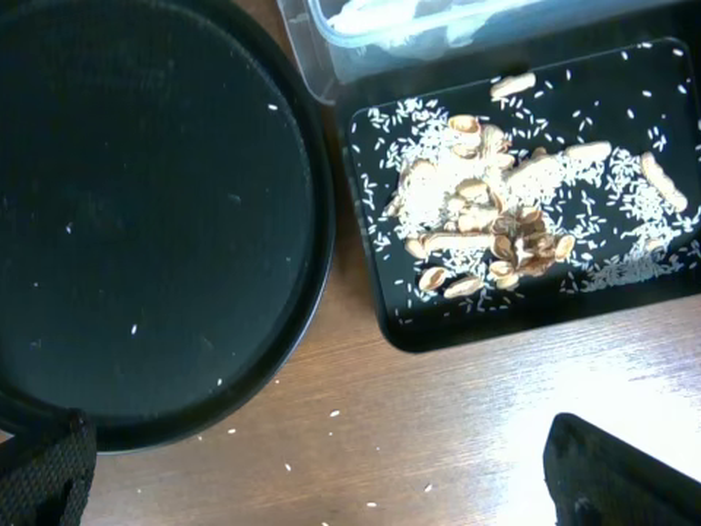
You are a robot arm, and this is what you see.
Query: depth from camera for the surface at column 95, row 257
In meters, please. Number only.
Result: 0.351
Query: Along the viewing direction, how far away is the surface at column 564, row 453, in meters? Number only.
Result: 0.090
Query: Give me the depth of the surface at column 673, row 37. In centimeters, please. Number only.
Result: 35.4
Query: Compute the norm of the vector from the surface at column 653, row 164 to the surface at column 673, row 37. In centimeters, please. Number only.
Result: 9.1
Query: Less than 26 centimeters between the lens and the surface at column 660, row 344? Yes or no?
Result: No
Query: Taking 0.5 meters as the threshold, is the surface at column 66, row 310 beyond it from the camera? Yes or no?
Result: No
